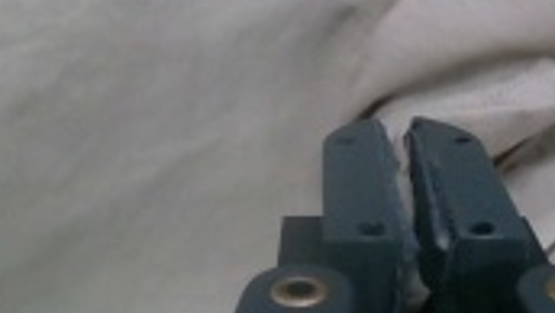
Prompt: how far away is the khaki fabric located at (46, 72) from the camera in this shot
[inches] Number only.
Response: 5.0

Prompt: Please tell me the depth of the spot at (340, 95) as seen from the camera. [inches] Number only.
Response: 6.3

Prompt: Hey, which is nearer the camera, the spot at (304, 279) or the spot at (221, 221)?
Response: spot at (304, 279)

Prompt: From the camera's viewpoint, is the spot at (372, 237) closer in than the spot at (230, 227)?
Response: Yes

